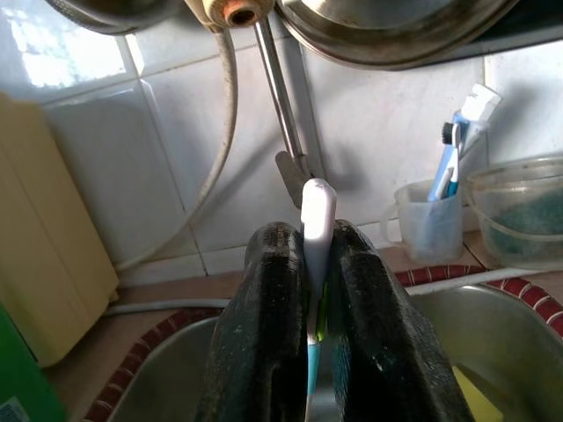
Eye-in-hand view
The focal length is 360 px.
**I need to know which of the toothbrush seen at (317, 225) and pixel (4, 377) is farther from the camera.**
pixel (4, 377)

